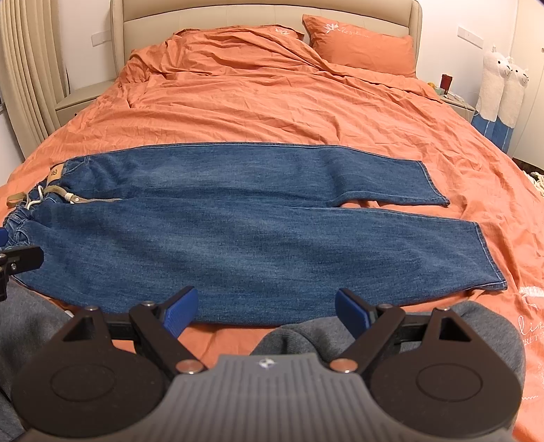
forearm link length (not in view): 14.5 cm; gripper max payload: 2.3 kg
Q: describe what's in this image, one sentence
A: A pair of blue jeans is laid out across a bed with orange bedding, with black gripper parts and grey fabric in the foreground.
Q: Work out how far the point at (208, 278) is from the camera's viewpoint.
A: The z-distance from the camera to the point at (208, 278) is 32.0 centimetres.
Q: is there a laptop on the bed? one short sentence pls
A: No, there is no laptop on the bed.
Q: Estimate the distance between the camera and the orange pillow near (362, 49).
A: Judging by eye, the orange pillow near (362, 49) is 110.3 centimetres from the camera.
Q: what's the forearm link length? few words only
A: 14.5 cm
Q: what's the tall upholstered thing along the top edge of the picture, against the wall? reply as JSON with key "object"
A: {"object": "headboard"}
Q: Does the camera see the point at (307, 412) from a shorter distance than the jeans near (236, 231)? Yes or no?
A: Yes.
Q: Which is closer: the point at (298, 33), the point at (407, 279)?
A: Checking the point at (298, 33) against the point at (407, 279), the one with less depth is the point at (407, 279).
